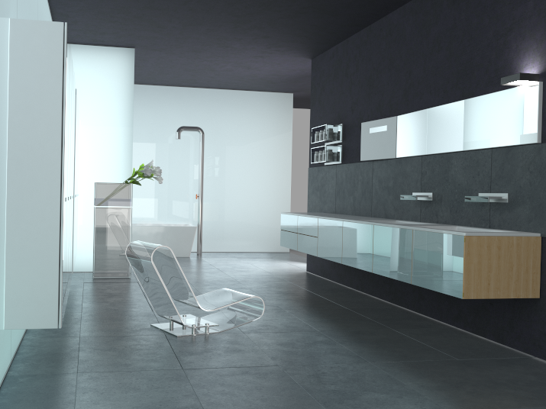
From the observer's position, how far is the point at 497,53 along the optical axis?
6616mm

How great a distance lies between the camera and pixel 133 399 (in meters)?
4.41

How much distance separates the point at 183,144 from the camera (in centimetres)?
1536

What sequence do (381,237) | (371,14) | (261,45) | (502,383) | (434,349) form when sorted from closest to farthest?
(502,383) < (434,349) < (381,237) < (371,14) < (261,45)

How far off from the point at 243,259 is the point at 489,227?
793 centimetres

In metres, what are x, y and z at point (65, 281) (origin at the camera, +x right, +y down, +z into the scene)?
(-1.69, 0.63, 5.44)

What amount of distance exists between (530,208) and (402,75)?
122 inches

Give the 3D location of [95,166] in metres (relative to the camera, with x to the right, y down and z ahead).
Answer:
(-2.95, -0.63, 11.15)

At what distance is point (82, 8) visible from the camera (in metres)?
8.92

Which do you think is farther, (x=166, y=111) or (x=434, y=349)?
(x=166, y=111)

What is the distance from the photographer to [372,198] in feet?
30.7

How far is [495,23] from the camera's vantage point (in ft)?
21.8

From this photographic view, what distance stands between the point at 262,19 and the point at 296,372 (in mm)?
5673

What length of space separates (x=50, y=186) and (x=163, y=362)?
1.67 meters

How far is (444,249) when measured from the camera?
19.8ft

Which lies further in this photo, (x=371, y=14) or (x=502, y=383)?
(x=371, y=14)

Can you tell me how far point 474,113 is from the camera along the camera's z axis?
6912 mm

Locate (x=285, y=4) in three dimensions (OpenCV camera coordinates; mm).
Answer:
(163, -2543, 8599)

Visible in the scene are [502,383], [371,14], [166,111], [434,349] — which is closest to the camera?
[502,383]

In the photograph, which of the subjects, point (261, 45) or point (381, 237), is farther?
point (261, 45)

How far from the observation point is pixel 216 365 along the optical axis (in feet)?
17.6

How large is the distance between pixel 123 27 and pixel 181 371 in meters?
6.36

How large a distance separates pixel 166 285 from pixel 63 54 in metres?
2.85
